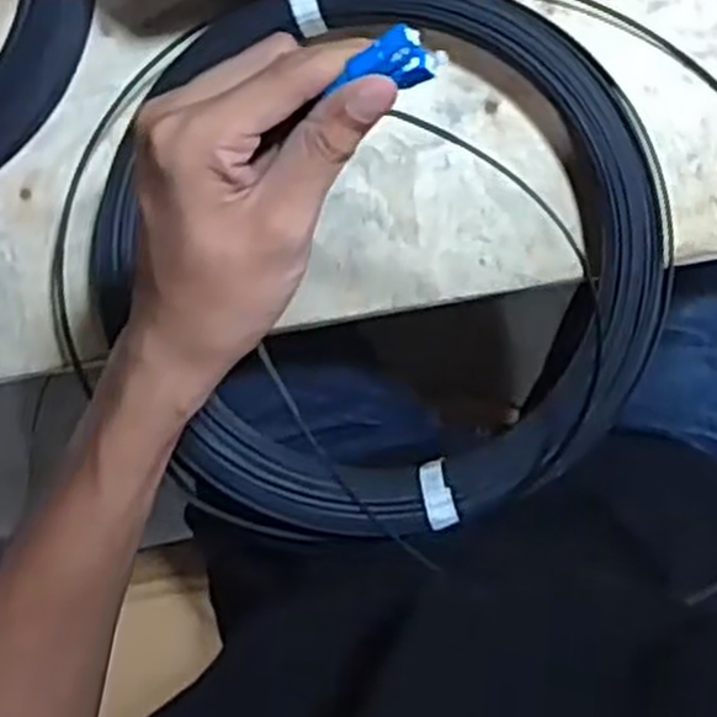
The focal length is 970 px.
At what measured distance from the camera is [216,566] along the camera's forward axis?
675mm

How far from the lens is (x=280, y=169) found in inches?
12.89

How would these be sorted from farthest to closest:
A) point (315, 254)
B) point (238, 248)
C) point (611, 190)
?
point (315, 254) > point (611, 190) > point (238, 248)

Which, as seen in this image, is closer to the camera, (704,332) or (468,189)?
(468,189)

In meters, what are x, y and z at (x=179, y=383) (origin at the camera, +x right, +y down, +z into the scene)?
(-0.064, 0.008, 0.356)

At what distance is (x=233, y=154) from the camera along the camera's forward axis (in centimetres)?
31.6

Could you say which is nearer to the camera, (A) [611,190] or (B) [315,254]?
(A) [611,190]

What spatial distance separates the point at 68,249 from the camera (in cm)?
57.7

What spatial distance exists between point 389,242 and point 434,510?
154mm

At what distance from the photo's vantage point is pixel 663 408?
603 millimetres

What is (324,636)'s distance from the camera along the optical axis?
44.3 centimetres

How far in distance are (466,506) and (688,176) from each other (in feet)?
0.737

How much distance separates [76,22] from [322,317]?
0.759ft

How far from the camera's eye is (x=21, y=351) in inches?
24.02

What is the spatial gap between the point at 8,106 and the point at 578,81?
1.107 ft

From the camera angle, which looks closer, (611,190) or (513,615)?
(513,615)

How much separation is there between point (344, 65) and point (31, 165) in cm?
34.3

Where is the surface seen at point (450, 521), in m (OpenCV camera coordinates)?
(0.050, 0.086, 0.543)

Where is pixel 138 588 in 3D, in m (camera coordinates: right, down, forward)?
(-0.159, 0.162, 0.746)

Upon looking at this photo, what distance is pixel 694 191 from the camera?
1.773 feet

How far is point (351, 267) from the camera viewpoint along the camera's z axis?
576 mm

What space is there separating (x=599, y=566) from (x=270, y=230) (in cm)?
23.8

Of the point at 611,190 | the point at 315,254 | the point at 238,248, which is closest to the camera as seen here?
the point at 238,248
